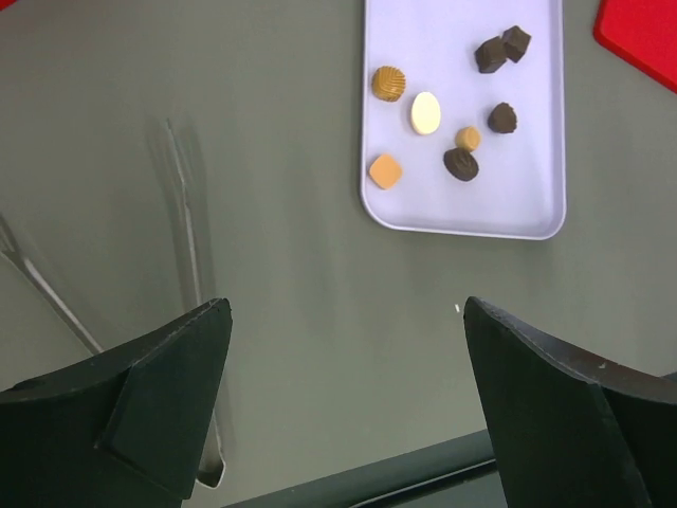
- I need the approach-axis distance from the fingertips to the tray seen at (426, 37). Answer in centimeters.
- 33.9cm
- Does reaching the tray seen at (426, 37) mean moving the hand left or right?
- right
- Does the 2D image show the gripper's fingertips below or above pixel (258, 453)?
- above
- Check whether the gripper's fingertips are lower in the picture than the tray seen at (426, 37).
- yes
